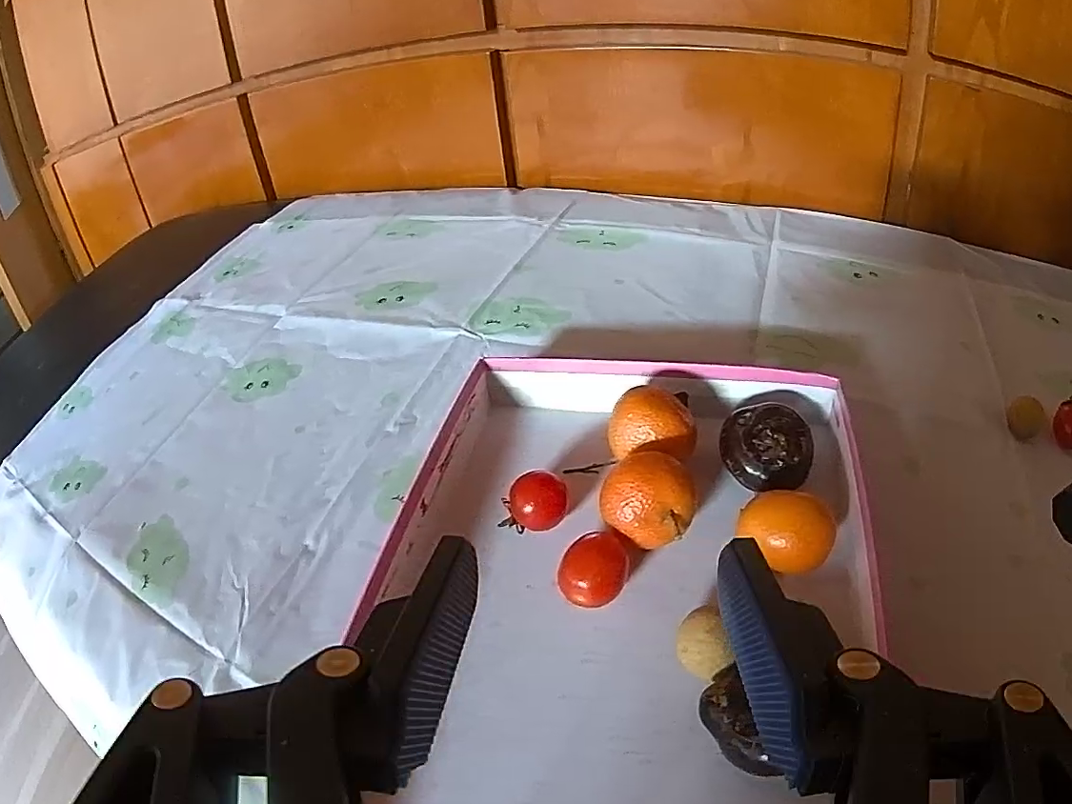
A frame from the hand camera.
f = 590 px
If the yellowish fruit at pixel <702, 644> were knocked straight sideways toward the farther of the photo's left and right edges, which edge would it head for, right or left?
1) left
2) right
1
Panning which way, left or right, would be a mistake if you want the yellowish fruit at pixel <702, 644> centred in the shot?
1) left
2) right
1
